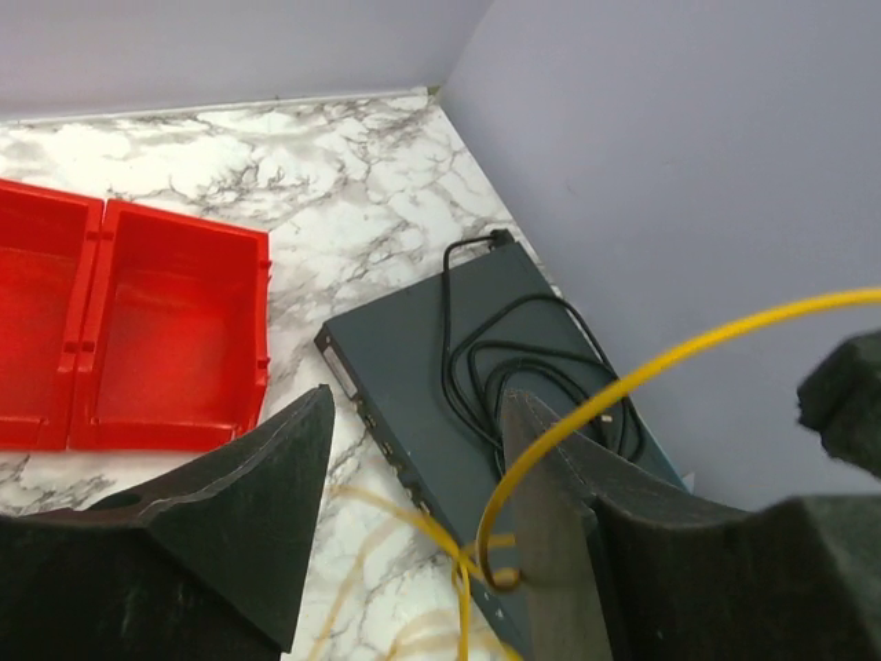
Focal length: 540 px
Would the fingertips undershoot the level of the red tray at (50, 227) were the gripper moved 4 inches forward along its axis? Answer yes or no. yes
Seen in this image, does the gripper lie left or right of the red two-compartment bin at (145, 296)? right
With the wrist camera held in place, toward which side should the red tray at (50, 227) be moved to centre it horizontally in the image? right
